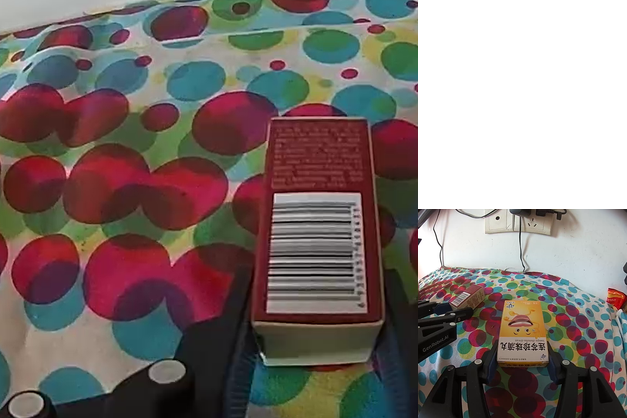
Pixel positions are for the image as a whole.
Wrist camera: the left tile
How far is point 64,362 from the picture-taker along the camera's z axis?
0.136 meters

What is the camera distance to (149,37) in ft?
0.714

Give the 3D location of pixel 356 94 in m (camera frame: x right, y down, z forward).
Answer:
(0.057, -0.045, 0.175)

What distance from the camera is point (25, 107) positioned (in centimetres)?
19.4

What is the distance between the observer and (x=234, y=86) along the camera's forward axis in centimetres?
18.9

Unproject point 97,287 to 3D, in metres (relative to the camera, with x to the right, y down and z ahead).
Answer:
(-0.036, 0.025, 0.148)

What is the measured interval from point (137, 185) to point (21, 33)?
5.80 inches

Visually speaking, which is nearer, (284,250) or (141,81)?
(284,250)

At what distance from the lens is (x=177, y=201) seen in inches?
6.36

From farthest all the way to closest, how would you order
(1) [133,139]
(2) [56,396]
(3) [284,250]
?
(1) [133,139] > (2) [56,396] > (3) [284,250]

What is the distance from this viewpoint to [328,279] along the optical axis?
0.328 ft

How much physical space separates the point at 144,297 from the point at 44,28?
0.177 metres

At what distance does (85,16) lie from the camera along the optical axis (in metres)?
0.250

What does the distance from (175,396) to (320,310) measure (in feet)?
0.120

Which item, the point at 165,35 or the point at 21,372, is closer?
the point at 21,372

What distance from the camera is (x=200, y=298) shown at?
14.0 centimetres

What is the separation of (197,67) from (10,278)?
11.6 centimetres
